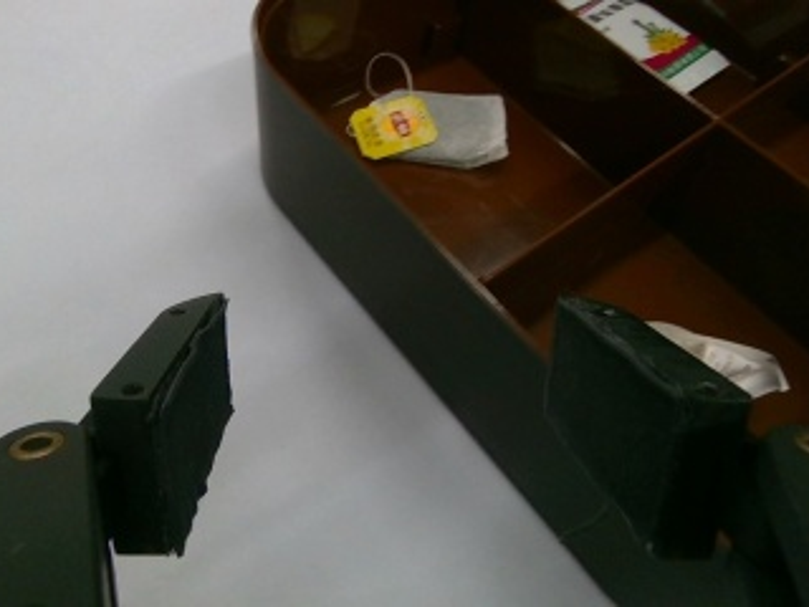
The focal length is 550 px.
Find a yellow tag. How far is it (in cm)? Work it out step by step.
Position in the image: (395, 130)
Opposite edges: (357, 136), (429, 114)
Span in pixels = √((429 - 357)² + (136 - 114)²) = 75 px
Actual span ≈ 3.2 cm
Distance from the camera = focal length · actual span / span in pixels = 550 · 3.2 / 75 = 23.5 cm
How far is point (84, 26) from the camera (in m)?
0.255
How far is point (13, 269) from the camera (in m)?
0.194
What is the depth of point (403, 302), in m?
0.168
